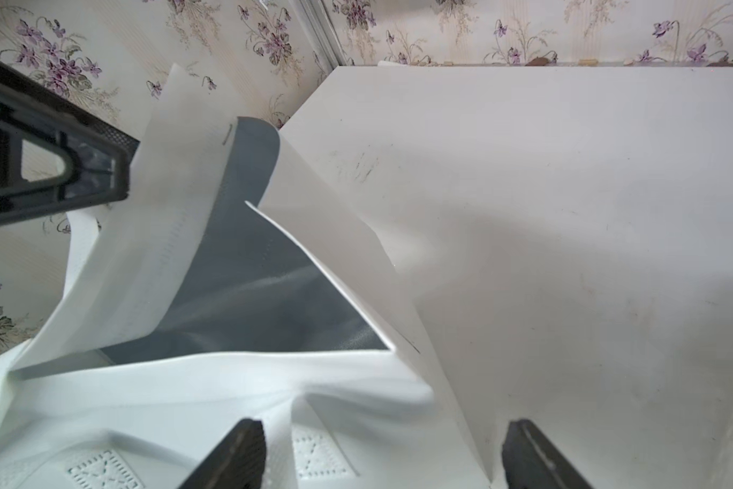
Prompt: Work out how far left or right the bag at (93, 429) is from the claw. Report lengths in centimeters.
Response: Roughly 12.8 cm left.

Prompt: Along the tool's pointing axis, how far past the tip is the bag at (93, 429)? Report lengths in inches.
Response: About 1.7 in.

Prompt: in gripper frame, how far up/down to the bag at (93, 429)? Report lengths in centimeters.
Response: It's 5.8 cm down in the gripper's frame.

